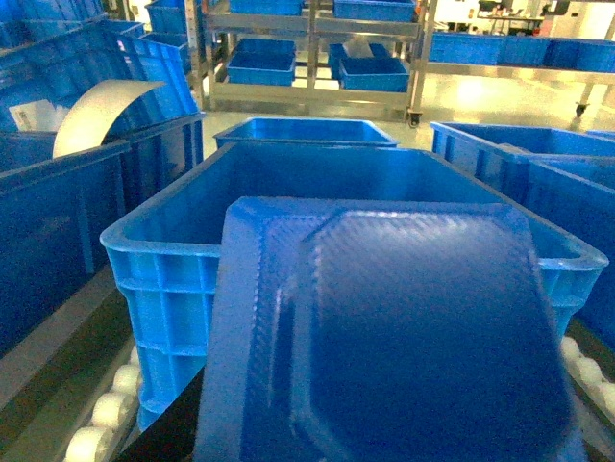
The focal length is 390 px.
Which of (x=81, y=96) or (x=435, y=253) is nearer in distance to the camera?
(x=435, y=253)

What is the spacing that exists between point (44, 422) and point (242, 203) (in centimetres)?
35.1

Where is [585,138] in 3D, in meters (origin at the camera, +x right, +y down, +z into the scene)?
(0.626, -0.240, 0.901)

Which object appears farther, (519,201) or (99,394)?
(519,201)

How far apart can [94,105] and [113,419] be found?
0.433 metres

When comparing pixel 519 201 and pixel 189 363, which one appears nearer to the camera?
pixel 189 363

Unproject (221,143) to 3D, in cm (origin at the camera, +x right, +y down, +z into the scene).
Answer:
(-15.9, -16.2, 64.8)

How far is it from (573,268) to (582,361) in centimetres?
24.8

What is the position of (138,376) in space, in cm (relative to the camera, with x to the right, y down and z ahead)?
(-16.3, 12.5, 35.5)

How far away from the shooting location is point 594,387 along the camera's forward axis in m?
0.379

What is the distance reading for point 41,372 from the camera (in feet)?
1.088

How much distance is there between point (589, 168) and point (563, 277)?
0.465 m

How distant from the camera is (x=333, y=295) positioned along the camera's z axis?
6.5 cm

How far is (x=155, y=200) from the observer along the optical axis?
31.2cm

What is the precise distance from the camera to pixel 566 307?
247 mm

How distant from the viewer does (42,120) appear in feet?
1.999

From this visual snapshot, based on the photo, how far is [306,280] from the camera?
0.066 m

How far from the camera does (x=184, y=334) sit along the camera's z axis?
0.820 ft

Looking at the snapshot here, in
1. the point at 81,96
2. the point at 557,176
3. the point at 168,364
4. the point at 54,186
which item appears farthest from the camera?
the point at 81,96

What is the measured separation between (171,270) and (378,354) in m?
0.194

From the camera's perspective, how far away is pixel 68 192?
446 millimetres

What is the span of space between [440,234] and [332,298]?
0.025 m

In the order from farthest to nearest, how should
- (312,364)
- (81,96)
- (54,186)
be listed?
(81,96) → (54,186) → (312,364)
